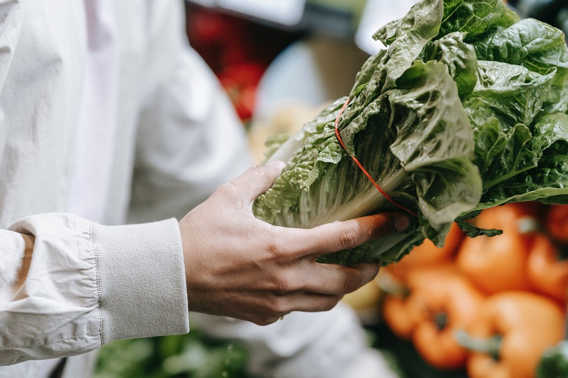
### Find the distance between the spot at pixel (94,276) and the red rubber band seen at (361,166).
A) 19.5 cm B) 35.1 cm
A) 19.5 cm

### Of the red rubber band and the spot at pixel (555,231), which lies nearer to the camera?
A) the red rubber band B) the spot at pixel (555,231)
A) the red rubber band

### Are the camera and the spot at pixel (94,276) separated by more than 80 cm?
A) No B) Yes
A) No

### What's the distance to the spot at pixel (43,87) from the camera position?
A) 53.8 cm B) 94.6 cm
A) 53.8 cm

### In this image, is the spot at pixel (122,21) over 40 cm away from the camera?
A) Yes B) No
A) Yes

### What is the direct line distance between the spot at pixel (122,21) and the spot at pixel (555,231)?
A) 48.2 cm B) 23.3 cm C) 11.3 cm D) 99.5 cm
A) 48.2 cm

